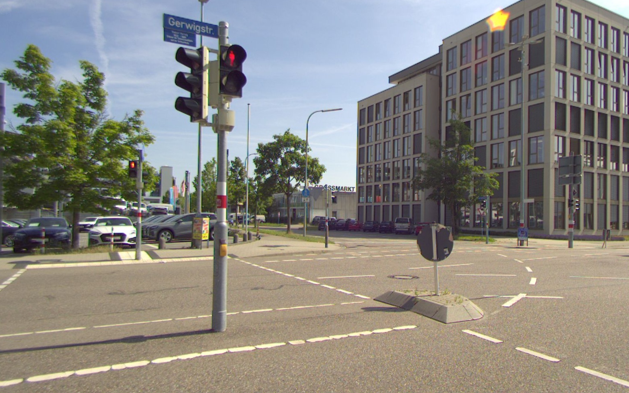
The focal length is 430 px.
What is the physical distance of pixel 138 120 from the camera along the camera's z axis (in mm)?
16330

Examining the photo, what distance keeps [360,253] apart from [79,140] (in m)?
11.3

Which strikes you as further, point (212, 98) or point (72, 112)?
point (72, 112)

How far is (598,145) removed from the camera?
1947 inches

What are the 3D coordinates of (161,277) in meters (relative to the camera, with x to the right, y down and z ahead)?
(-3.34, 1.72, 9.63)

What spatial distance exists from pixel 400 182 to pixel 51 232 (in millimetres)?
56455

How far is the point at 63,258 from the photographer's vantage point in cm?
1360

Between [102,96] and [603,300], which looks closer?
[603,300]

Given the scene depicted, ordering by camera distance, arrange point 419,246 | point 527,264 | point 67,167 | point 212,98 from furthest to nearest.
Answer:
point 67,167 → point 527,264 → point 419,246 → point 212,98

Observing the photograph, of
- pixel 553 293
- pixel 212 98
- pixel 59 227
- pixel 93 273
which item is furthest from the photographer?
pixel 59 227

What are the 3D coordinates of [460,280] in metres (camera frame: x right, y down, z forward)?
(3.30, 1.81, 9.32)

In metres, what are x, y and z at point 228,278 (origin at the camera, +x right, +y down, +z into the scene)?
(-1.84, 1.70, 9.31)

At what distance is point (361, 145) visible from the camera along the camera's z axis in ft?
260

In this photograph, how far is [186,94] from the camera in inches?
193

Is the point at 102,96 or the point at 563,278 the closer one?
the point at 563,278

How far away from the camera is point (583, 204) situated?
4765 cm

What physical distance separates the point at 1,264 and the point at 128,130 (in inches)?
249

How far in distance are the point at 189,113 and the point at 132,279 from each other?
5.64 meters

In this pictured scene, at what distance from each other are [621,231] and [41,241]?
55895 millimetres

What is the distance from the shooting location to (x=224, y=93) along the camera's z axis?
5.02 m

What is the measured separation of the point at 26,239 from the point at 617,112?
199ft

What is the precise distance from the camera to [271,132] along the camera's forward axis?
33492 millimetres

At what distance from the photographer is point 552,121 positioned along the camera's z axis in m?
45.2
